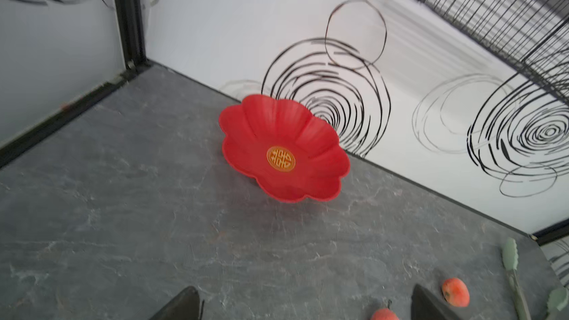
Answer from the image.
Q1. How deep is the red scalloped fruit bowl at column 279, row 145 relative to the fingertips, in the gripper's pointing direction?
a) 0.82 metres
b) 0.08 metres
c) 0.18 metres
d) 0.38 metres
A1. d

Q2. Does the red scalloped fruit bowl lie on the left-hand or right-hand side of the gripper?
a) left
b) right
A2. a

